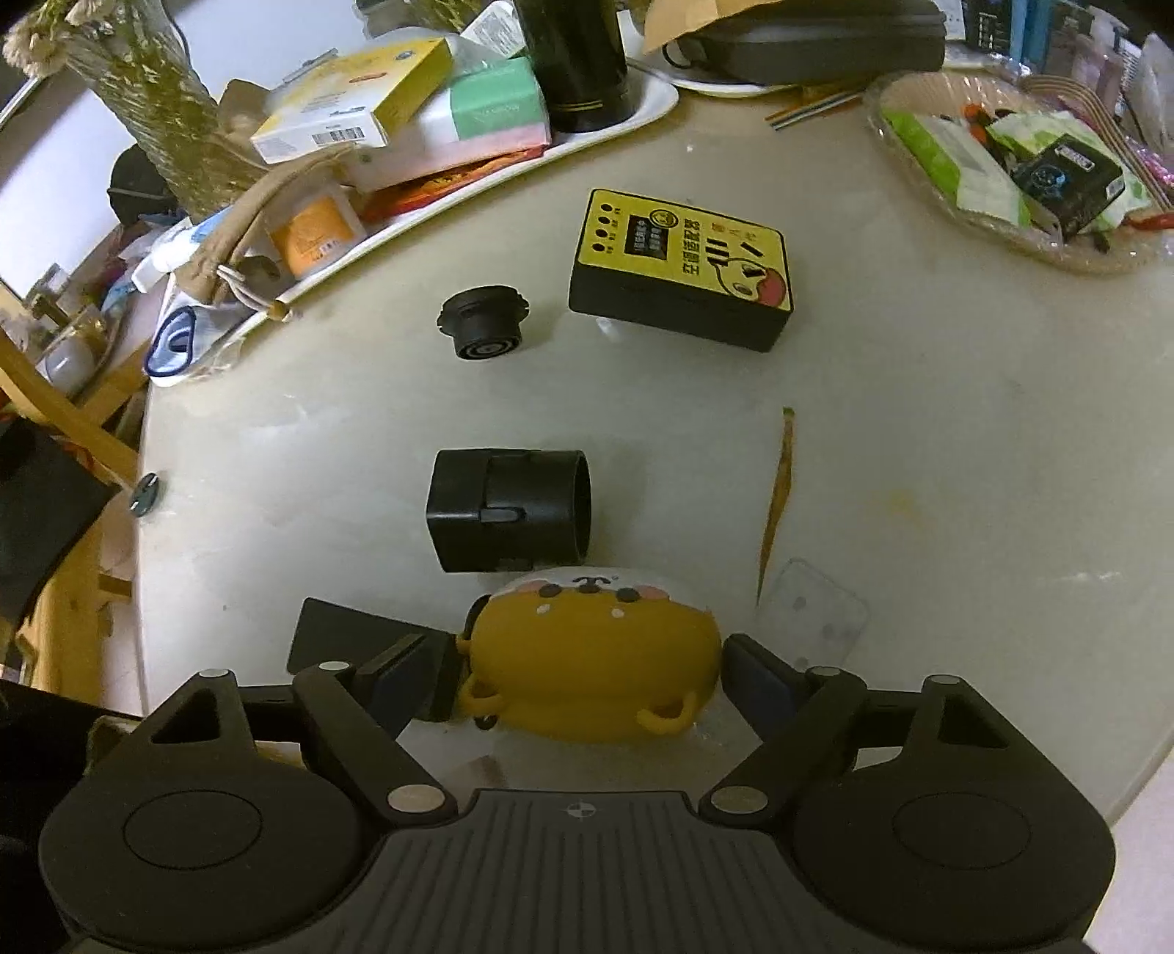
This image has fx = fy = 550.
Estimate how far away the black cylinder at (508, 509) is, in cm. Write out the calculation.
Actual size ~ 3.8 cm
Edge pixels: (508, 449), (508, 569)
Apparent size = 569 - 449 = 120 px
Depth = focal length * actual size / apparent size = 550 * 3.8 / 120 = 17.4 cm
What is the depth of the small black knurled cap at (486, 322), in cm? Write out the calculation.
Actual size ~ 3.9 cm
Edge pixels: (440, 332), (528, 314)
Apparent size = sqrt((528 - 440)**2 + (332 - 314)**2) = 90 px
Depth = focal length * actual size / apparent size = 550 * 3.9 / 90 = 23.8 cm
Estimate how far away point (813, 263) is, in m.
0.231
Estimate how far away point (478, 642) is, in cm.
14.3
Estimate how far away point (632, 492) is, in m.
0.202
